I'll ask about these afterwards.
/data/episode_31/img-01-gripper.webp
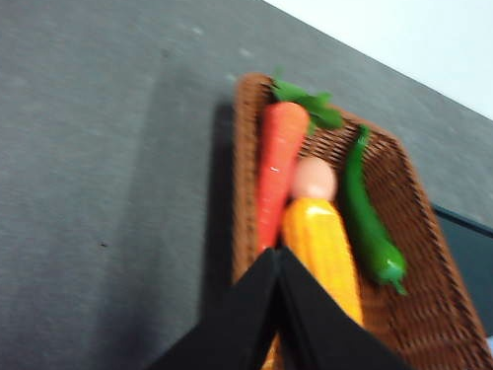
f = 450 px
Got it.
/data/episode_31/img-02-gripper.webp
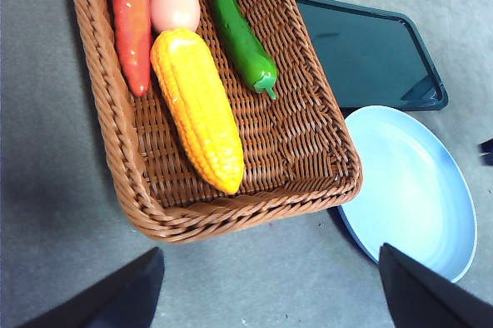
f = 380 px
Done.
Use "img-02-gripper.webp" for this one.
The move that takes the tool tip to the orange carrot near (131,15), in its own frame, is 11 cm left, 8 cm up and 21 cm forward.
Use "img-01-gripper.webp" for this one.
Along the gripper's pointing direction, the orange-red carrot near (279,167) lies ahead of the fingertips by 23 cm.
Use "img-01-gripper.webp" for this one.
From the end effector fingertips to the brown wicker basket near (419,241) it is 30 cm.
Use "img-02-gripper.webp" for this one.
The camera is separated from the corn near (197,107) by 28 cm.
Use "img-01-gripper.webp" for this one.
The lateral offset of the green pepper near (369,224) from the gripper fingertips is 8 cm right.
